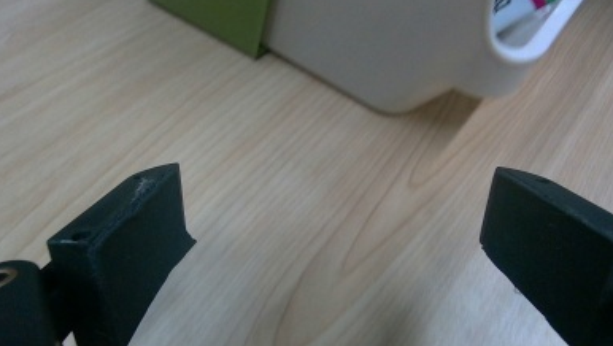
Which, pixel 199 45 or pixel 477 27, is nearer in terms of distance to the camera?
pixel 477 27

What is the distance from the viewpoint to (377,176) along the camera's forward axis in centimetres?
15.9

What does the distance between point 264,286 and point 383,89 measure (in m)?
0.103

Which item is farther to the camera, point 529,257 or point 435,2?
point 435,2

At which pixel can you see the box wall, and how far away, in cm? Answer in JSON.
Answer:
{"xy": [378, 35], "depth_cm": 14.2}

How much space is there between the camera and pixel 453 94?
0.600ft

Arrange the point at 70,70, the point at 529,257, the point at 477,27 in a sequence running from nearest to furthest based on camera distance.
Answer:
the point at 529,257 < the point at 477,27 < the point at 70,70

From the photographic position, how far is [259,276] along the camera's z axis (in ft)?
0.450

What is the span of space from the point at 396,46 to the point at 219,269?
115 millimetres

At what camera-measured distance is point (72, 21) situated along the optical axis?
247mm

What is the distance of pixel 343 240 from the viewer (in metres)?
0.143

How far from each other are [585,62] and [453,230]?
0.135m

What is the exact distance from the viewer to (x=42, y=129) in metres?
0.190

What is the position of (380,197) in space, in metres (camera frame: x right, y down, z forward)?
(0.033, 0.011, 0.153)

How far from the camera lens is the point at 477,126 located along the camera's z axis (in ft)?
0.560

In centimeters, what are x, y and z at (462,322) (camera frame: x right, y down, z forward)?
(5.6, 5.4, 12.4)

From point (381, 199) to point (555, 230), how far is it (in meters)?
0.090

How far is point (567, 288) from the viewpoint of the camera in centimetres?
6.2
